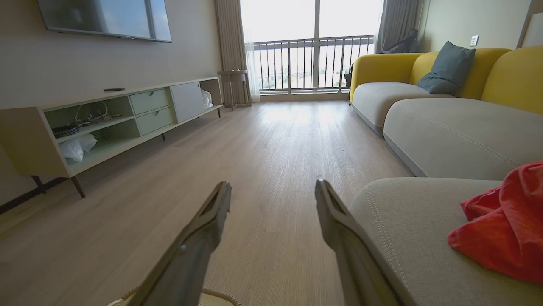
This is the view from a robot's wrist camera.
what's the real distance the spot at pixel [336, 58] to the wall screen @ [106, 18]
(Unit: metres) Just the number. -> 2.93
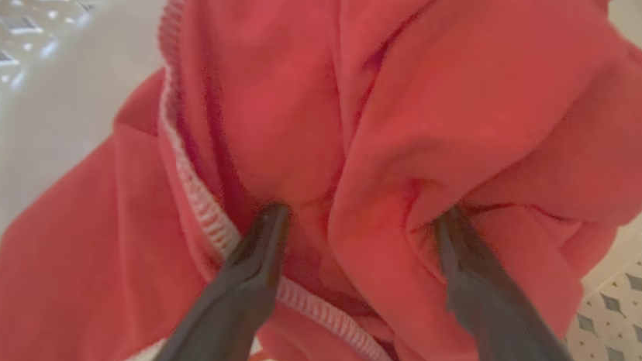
what's the real distance the spot at pixel [85, 94] to the spot at pixel [598, 280]
(Unit: metres) Just the number. -> 0.20
